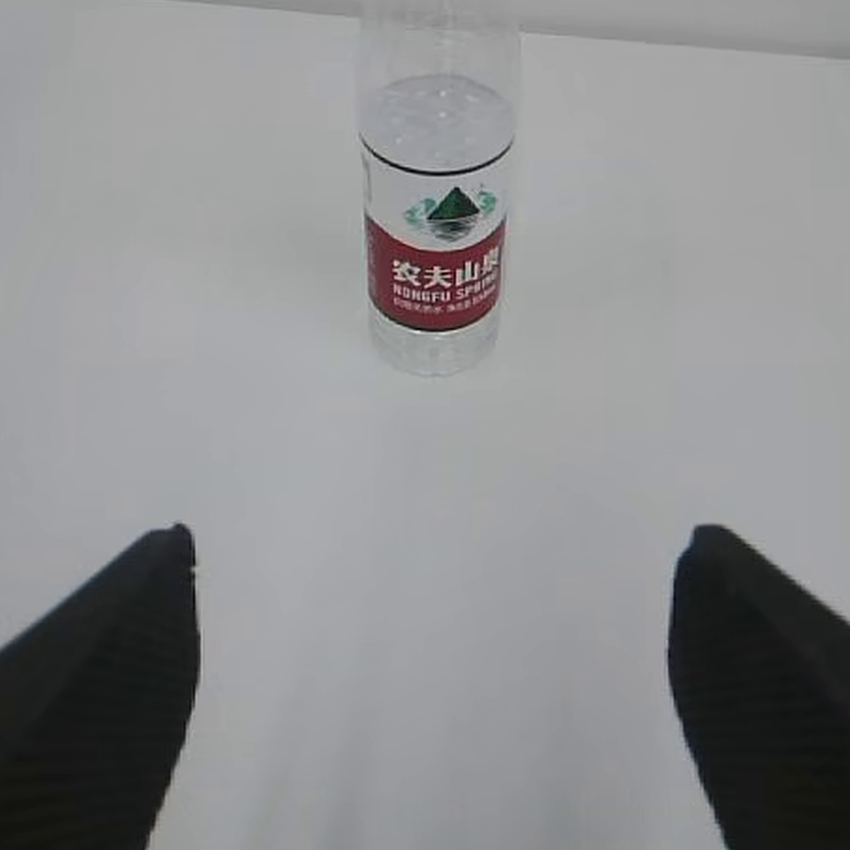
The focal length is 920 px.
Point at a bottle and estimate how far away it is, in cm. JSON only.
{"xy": [438, 79], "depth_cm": 33.2}
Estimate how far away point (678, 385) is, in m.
0.450
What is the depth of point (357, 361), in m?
0.457
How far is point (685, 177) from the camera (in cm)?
54.5
